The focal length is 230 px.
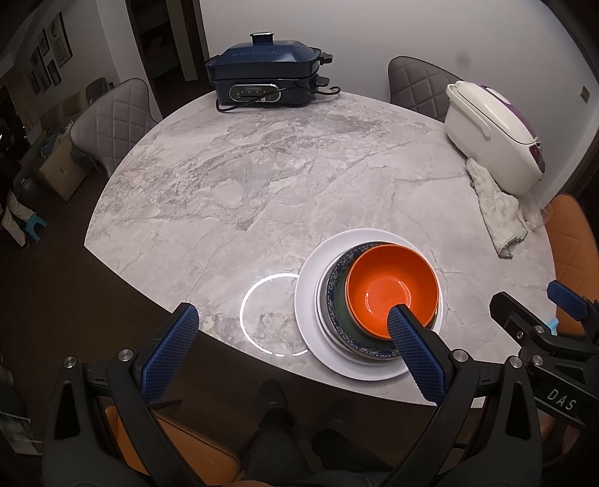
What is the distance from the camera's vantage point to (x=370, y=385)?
256 millimetres

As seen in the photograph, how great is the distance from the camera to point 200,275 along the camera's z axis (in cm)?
34.6

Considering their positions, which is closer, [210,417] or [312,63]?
[312,63]

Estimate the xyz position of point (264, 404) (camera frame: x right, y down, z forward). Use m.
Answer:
(-0.117, 0.702, 0.818)

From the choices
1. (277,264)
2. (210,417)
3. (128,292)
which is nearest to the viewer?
(277,264)

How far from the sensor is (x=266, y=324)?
1.009ft

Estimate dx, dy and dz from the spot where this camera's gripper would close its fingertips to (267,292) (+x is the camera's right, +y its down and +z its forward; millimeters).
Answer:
(-35, 40, 201)

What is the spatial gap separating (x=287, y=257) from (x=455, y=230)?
33.2cm

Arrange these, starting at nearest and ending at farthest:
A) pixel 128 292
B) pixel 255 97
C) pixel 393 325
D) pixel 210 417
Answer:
pixel 393 325 < pixel 255 97 < pixel 210 417 < pixel 128 292

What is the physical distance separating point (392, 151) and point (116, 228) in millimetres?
657

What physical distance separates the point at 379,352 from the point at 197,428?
1148 millimetres

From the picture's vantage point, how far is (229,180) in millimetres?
446

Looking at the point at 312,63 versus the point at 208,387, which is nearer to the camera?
the point at 312,63

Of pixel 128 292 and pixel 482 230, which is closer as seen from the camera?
pixel 482 230

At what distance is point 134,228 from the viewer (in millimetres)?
398

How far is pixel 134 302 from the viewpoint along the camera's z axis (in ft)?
3.704

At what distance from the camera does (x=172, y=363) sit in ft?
0.256

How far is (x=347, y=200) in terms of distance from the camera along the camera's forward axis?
0.410 metres

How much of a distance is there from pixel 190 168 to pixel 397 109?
25.19 inches

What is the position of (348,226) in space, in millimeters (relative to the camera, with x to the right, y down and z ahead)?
(95, -24, 382)

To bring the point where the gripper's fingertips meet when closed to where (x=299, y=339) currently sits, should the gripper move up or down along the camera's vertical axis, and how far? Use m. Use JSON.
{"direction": "down", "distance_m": 0.098}

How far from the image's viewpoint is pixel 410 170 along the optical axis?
1.489ft

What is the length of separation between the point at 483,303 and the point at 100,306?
1865 mm

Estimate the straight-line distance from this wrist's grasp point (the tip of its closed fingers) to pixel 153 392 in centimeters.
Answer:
8.9

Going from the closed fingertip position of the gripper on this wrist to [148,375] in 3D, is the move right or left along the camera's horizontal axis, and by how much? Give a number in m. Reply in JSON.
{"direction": "left", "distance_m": 0.050}

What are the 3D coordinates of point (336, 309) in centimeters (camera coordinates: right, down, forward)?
(5.1, 7.8, 25.1)

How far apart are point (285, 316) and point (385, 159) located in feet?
1.307
